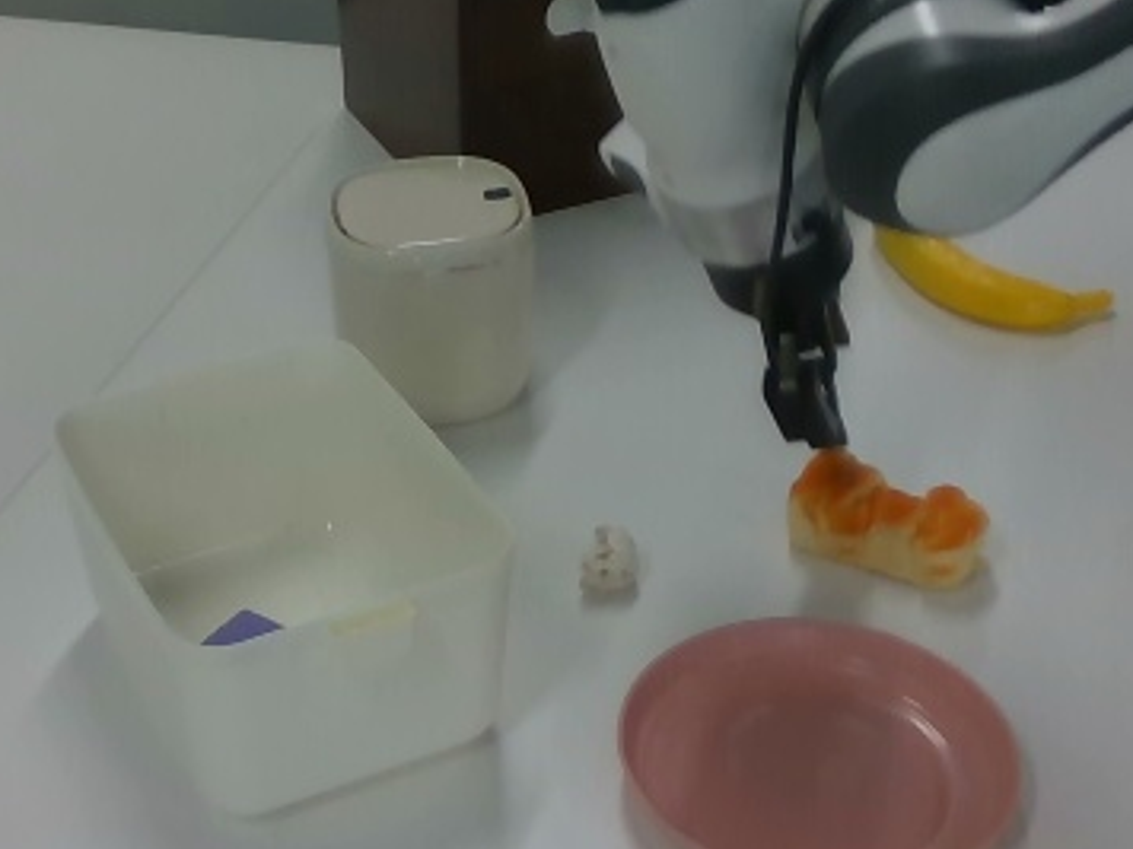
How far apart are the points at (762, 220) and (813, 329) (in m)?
0.115
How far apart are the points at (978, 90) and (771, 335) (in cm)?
24.9
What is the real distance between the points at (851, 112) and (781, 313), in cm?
19.8
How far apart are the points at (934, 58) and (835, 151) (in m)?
0.056
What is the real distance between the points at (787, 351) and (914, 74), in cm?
24.6
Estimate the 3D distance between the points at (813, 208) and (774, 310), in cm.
7.3
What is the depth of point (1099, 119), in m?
0.793
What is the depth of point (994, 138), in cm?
78.4
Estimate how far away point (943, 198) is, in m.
0.801
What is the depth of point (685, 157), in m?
0.900
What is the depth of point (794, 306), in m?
0.992
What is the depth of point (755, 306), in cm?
99.6
